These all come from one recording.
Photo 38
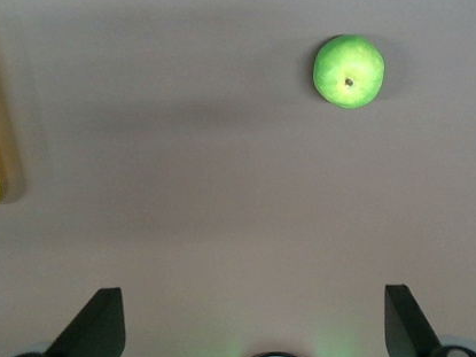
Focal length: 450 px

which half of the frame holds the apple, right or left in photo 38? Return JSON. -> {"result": "right"}
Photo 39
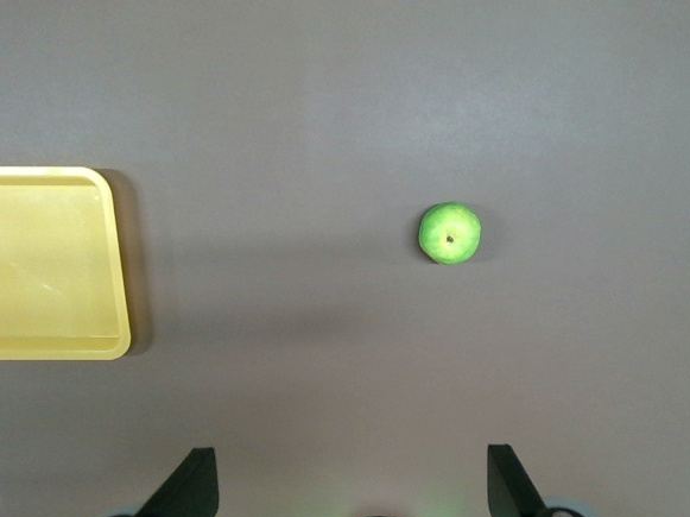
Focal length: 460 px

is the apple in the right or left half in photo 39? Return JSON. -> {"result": "right"}
